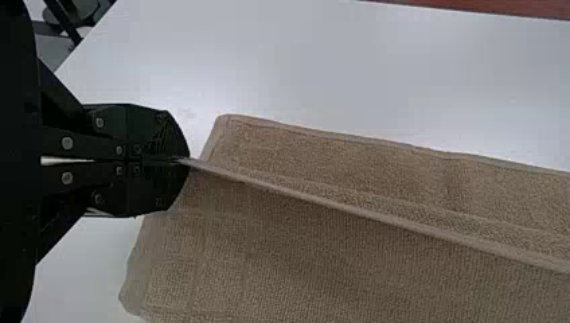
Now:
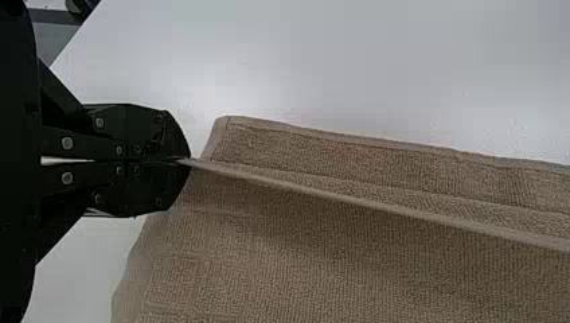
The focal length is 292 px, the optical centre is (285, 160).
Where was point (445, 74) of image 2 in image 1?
[398, 87]
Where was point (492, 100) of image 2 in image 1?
[434, 108]
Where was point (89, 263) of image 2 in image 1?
[97, 233]
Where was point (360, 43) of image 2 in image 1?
[332, 60]
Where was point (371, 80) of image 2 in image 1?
[340, 89]
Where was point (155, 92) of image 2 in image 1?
[155, 93]
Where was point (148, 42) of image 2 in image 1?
[148, 51]
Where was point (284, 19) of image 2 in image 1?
[268, 38]
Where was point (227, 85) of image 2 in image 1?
[220, 89]
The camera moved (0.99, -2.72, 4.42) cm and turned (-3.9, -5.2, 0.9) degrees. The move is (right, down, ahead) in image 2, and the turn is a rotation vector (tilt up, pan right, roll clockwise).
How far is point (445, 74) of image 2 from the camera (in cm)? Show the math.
Match in image 1: (398, 87)
Lens distortion: small
Without the rotation = (398, 87) rotated by (3.9, 5.2, -0.9) degrees = (431, 60)
Disparity in x = 431 - 445 = -14 px
Pixels from centre = 431 - 285 = 146 px
Depth = (focal length * move right - pixels from centre * move ahead) / disparity = (292 * 0.99 - 146 * 4.42) / (-14) = (289.08 - 645.32) / (-14) = -356.24 / (-14) = 25.4 cm
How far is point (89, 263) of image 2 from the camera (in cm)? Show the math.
Match in image 1: (97, 233)
Lens distortion: small
Without the rotation = (97, 233) rotated by (3.9, 5.2, -0.9) degrees = (136, 212)
Disparity in y = 212 - 263 = -51 px
Pixels from centre = 212 - 160 = 52 px
Depth = (focal length * move down - pixels from centre * move ahead) / disparity = (292 * (-2.72) - 52 * 4.42) / (-51) = (-794.24 - 229.84) / (-51) = -1024.08 / (-51) = 20.1 cm
